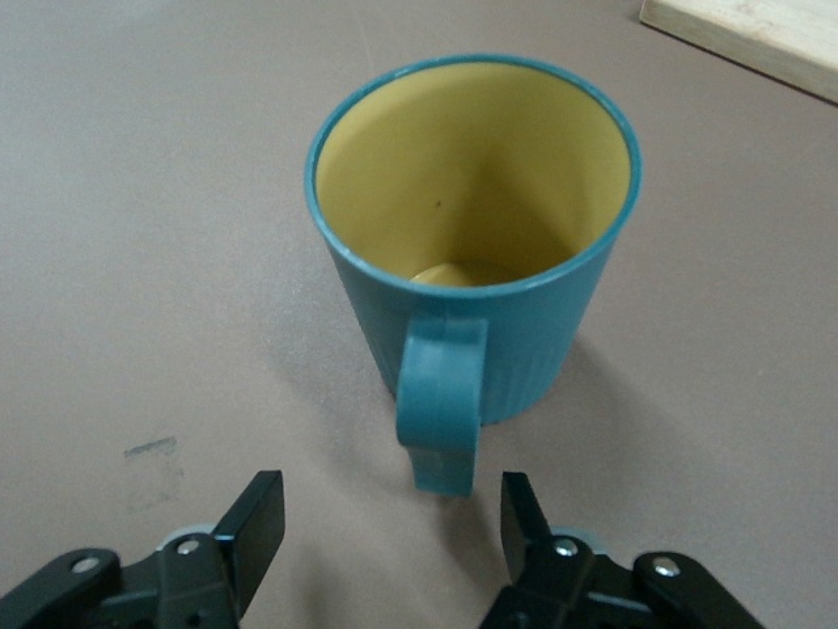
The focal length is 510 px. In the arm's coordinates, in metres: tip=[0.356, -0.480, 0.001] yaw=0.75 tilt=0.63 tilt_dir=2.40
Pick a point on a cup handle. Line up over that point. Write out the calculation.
Cup handle: pixel (443, 406)
Going straight down, the gripper lands at: (395, 518)
Error right in the picture ≈ 0.019 m
Error up in the picture ≈ 0.009 m
Picture right, in the arm's axes = (cos(yaw), sin(yaw)) = (cos(0.75), sin(0.75)) = (0.732, 0.682)
Picture up, in the arm's axes = (-sin(yaw), cos(yaw)) = (-0.682, 0.732)
Move = error right × picture right + error up × picture up = 0.019 × (0.732, 0.682) + 0.009 × (-0.682, 0.732) = (0.008, 0.020) m
Target = tip + move = (0.356, -0.480) + (0.008, 0.020) = (0.364, -0.460) m
Length of the move = √(0.008² + 0.020²) = 0.022 m
Lined up to begin with (within 0.02 m)? 0.022 ≥ 0.02, so no
